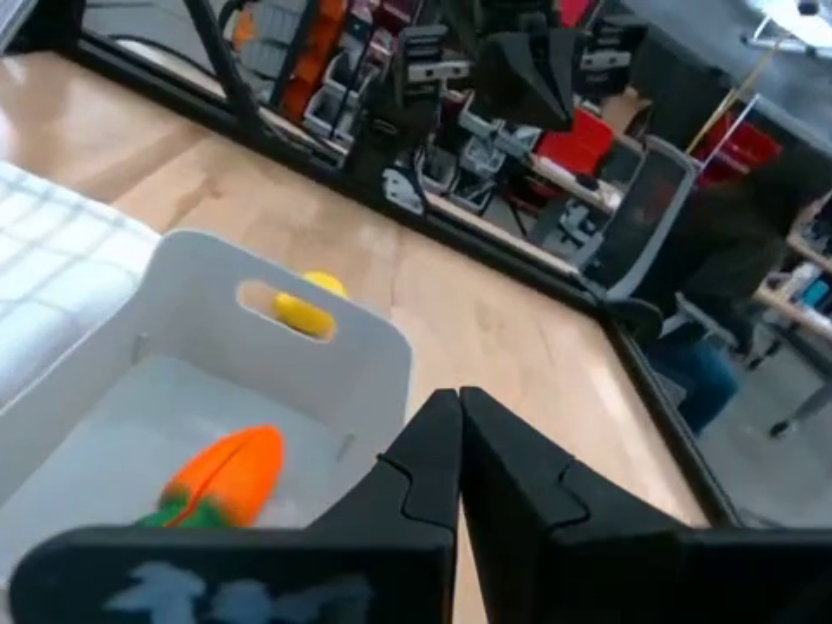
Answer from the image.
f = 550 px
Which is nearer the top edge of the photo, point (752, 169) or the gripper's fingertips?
point (752, 169)
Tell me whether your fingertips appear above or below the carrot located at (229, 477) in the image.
above
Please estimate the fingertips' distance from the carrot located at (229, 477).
~16.7 centimeters
